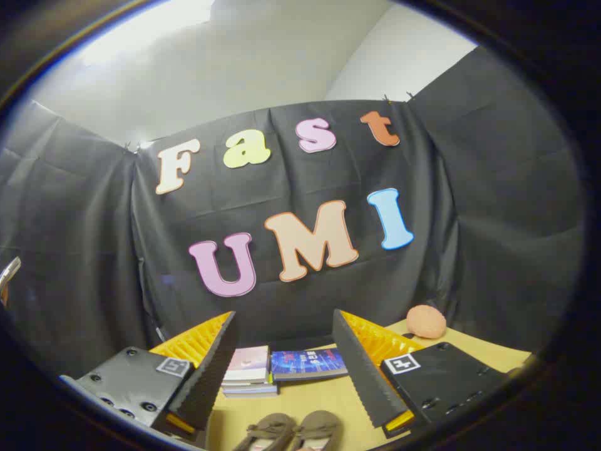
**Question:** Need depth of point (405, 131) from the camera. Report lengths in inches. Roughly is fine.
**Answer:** Roughly 40 in.

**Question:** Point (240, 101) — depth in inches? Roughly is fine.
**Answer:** Estimated at 82 in.

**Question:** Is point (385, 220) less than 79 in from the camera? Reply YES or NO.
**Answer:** YES.

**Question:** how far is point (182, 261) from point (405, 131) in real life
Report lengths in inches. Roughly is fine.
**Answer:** Estimated: 59 in.

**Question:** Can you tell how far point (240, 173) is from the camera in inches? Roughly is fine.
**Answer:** Somewhere near 37 in.

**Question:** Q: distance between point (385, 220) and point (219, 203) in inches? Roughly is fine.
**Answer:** Just about 31 in.

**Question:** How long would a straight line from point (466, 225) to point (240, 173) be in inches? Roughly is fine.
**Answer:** Roughly 47 in.

